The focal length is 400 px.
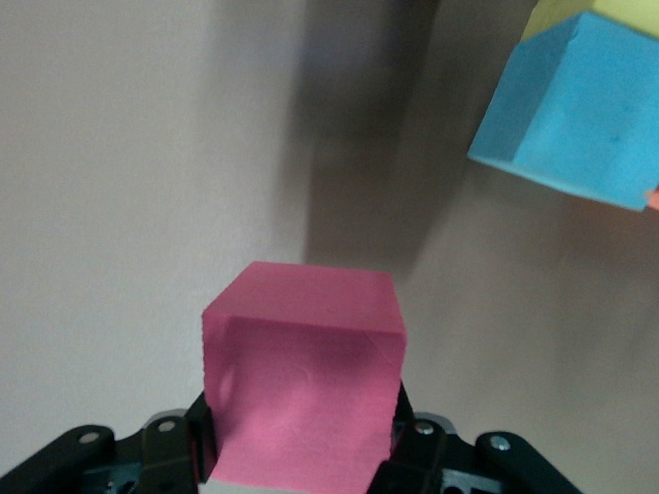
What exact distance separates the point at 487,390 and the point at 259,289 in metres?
0.189

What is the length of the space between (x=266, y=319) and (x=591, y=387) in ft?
0.804

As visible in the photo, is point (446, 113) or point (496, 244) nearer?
point (446, 113)

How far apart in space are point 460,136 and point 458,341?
0.123 m

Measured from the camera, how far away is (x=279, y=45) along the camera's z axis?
7.87 inches

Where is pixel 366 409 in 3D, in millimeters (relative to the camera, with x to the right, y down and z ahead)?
(10, 47, 118)

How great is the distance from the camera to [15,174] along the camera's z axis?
0.722 feet

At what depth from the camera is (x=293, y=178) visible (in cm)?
21.9

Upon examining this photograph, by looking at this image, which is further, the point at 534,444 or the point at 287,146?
the point at 534,444

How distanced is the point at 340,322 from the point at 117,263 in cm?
17.6

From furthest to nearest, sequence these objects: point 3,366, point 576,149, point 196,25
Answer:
1. point 3,366
2. point 196,25
3. point 576,149

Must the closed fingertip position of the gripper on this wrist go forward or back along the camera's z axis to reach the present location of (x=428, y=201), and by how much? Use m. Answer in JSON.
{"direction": "forward", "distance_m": 0.058}

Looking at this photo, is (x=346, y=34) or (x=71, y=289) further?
(x=71, y=289)

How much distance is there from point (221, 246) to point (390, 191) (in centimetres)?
10.1

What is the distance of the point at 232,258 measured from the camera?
0.766 feet

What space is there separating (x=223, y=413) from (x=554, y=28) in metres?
0.193

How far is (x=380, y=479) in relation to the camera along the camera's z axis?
86mm

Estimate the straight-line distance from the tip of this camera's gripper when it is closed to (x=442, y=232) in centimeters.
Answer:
12.1

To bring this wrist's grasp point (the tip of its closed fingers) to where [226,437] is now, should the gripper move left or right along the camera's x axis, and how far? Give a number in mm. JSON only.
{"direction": "left", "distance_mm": 23}

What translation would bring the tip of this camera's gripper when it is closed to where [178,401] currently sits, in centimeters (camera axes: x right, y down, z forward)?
(-9.2, 3.8, 9.9)

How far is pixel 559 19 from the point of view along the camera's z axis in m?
0.164

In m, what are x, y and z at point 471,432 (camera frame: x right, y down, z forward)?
(0.093, 0.123, 0.268)

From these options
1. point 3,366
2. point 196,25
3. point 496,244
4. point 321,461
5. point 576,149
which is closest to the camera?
point 321,461

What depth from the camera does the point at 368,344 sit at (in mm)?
114

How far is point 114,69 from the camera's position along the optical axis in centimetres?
20.4

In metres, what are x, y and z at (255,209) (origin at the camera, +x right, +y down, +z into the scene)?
(-0.043, -0.024, 0.225)

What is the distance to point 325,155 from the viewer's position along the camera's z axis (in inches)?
8.49
